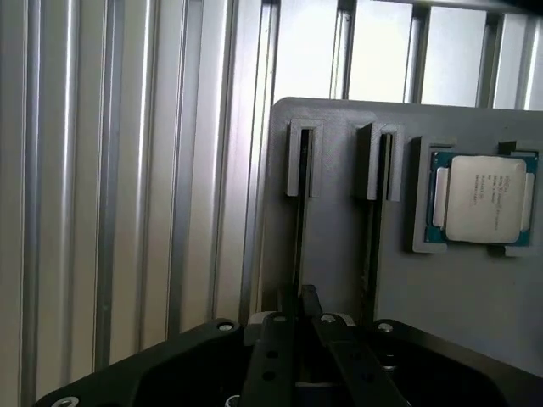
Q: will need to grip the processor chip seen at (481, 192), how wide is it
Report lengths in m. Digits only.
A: 0.05
